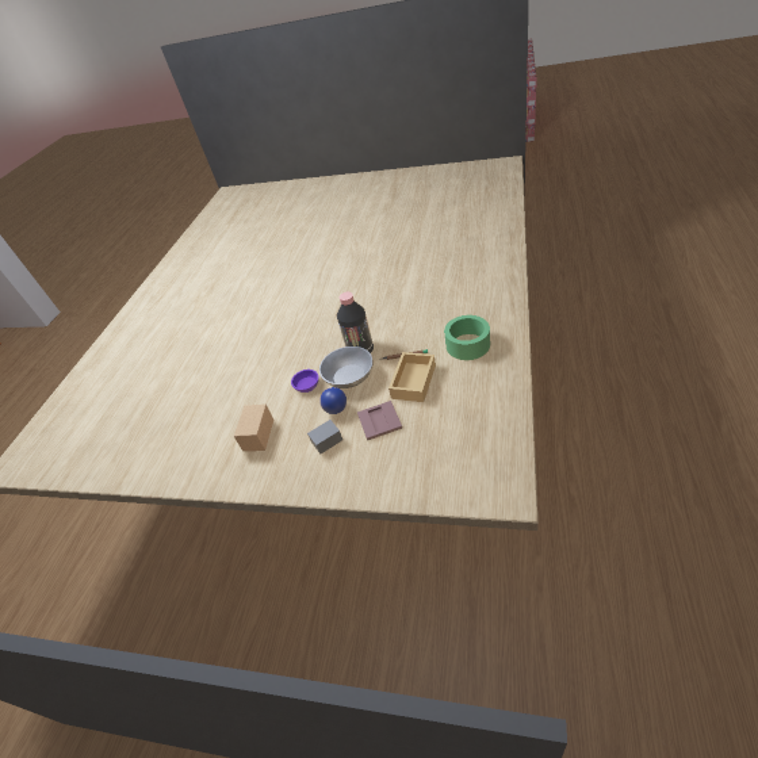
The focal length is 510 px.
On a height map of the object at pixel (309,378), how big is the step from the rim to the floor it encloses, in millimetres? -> 16 mm
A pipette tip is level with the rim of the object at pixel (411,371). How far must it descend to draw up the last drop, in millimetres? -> 27 mm
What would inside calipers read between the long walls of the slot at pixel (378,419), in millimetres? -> 29 mm
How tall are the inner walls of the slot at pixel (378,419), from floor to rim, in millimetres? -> 7 mm
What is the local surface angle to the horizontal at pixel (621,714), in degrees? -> 0°
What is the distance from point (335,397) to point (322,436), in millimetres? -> 89 mm
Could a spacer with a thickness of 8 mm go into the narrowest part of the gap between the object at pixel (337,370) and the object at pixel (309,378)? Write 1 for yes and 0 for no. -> 1
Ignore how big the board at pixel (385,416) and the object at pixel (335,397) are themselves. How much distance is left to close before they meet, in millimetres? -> 27 mm
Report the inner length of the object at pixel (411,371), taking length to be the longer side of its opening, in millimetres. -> 100 mm
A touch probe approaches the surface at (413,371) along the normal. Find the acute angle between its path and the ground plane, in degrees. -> 90°
